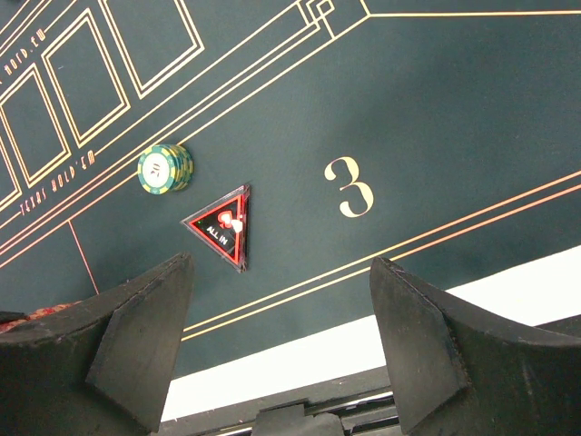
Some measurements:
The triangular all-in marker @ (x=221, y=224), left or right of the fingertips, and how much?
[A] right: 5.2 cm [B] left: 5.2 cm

B

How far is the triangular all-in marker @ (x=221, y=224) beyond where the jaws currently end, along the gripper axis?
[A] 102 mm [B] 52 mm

A

